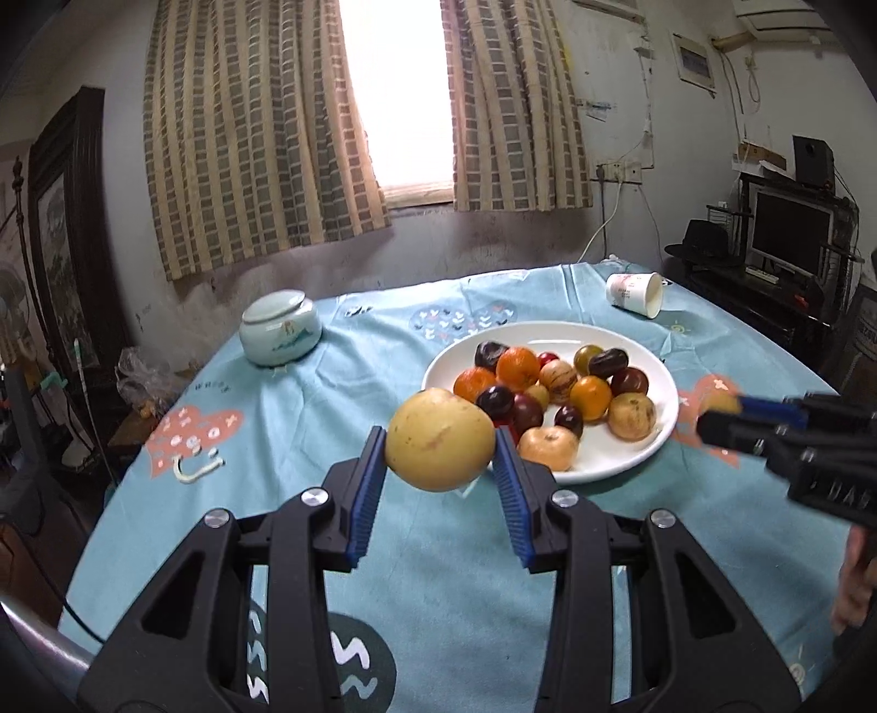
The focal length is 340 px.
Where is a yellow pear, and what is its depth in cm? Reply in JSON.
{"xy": [438, 439], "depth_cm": 10.2}
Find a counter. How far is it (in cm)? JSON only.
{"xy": [292, 439], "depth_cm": 31.9}
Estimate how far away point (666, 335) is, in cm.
39.6
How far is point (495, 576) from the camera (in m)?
0.181
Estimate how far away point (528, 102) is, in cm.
76.8
